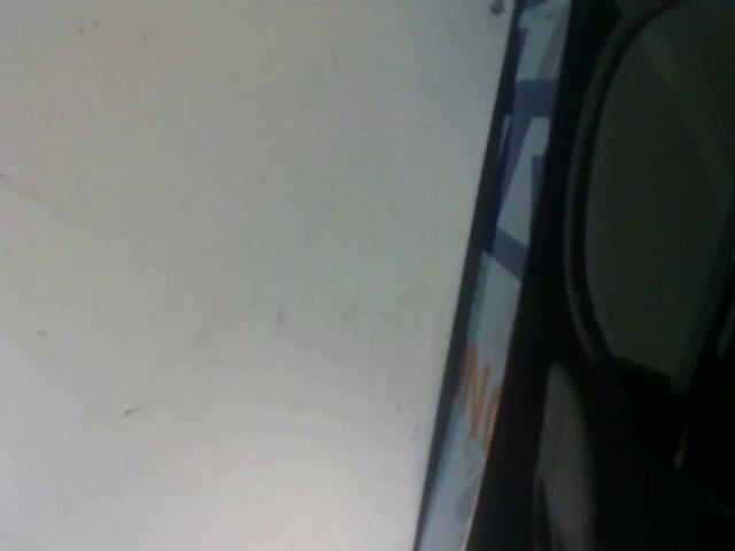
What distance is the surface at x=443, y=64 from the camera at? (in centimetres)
The camera is 16.7 cm from the surface at x=443, y=64.

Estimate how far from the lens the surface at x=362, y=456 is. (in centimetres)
Approximately 18.7 cm.

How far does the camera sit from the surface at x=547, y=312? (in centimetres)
Somewhere near 14.1 cm.

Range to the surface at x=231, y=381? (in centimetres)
About 17.9 cm from the camera.

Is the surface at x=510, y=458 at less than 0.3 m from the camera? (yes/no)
yes

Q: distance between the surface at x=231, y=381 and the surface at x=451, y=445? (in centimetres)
Approximately 5.9 cm.

